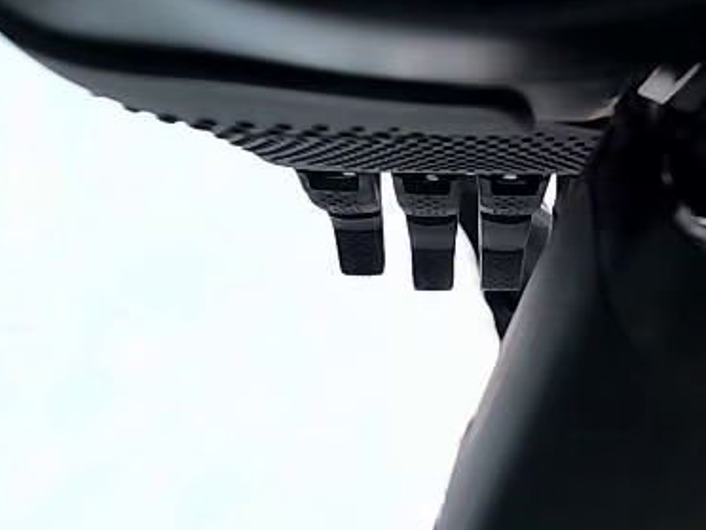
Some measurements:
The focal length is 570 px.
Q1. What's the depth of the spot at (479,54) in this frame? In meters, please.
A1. 0.060

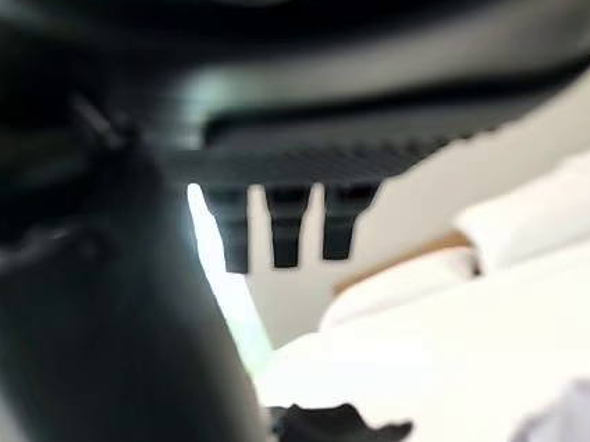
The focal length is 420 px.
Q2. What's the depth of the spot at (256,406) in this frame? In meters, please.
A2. 0.103

